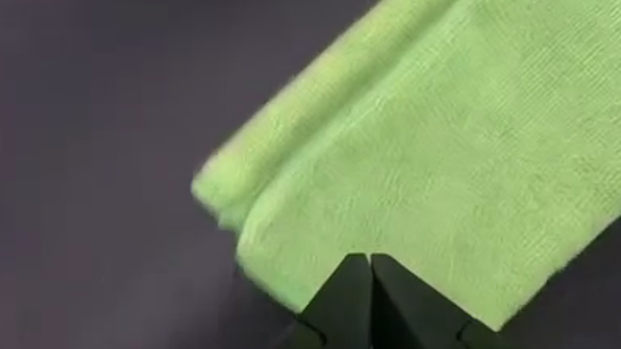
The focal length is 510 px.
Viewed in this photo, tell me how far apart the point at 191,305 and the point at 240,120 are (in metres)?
0.068

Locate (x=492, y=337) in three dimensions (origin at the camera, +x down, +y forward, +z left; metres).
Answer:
(0.022, 0.068, -0.025)

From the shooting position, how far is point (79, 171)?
0.624 feet

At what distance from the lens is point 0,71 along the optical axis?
0.647 ft

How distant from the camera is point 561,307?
169 mm

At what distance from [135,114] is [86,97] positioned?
0.020m

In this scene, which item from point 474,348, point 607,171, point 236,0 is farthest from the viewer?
point 236,0

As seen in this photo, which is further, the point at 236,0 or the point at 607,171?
the point at 236,0

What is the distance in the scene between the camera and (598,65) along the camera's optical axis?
16.0 cm

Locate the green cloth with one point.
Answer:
(508, 123)

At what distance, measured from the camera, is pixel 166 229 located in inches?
7.28

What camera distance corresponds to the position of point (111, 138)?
0.190m

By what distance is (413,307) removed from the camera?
7.7cm

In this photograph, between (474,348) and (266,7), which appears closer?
(474,348)

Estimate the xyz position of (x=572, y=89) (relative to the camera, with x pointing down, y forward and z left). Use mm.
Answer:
(-27, 160, -83)

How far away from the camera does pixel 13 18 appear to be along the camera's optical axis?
0.199 meters

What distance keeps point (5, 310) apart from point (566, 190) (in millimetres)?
201

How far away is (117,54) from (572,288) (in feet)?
0.598
